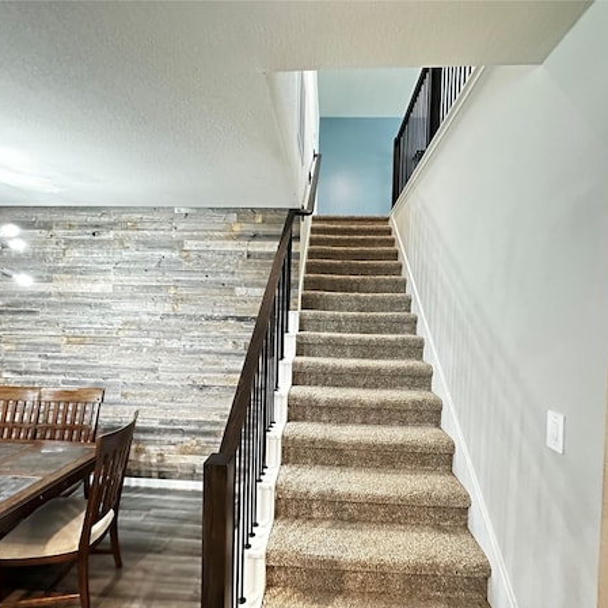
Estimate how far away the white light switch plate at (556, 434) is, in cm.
128.0
